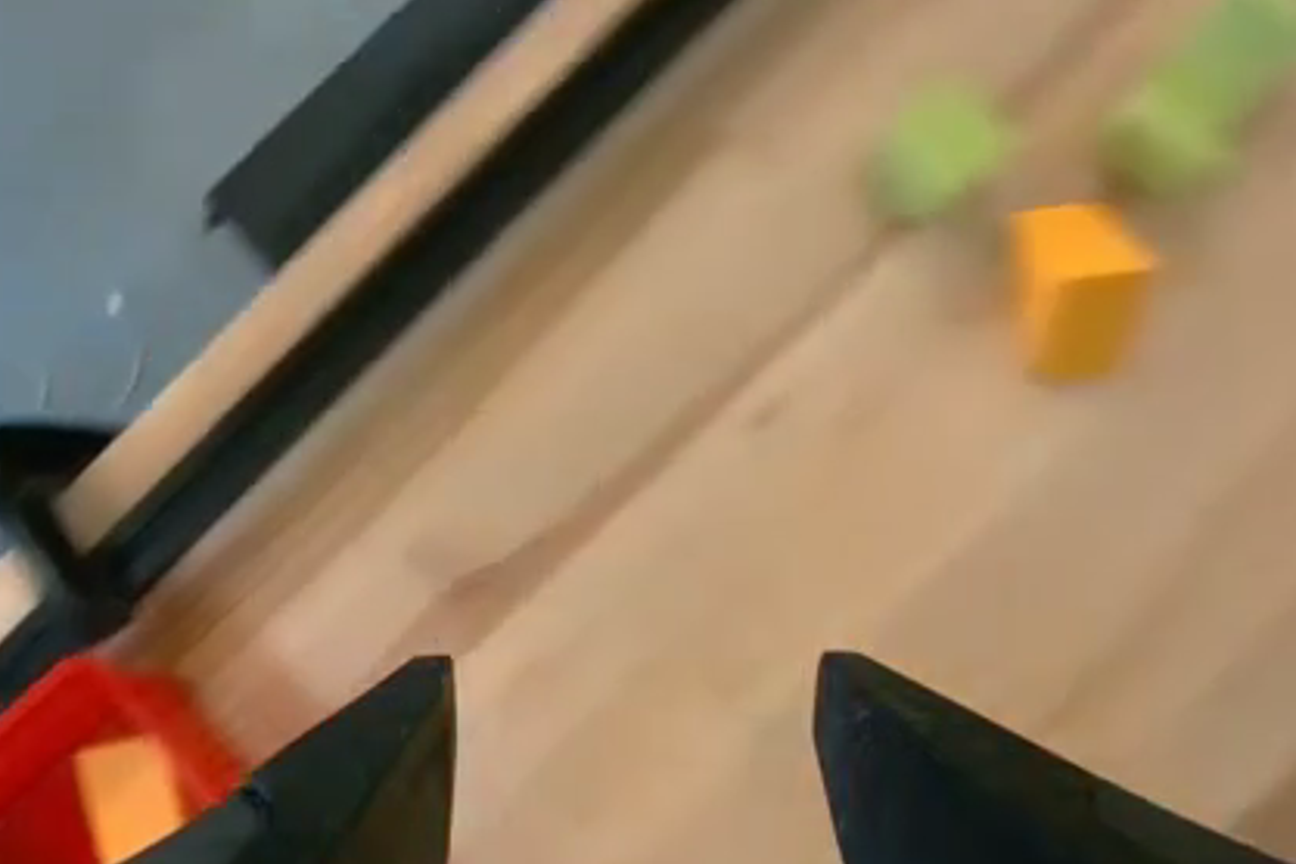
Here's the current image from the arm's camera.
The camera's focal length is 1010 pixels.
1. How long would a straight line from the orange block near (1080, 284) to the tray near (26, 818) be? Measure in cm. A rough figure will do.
approx. 39 cm
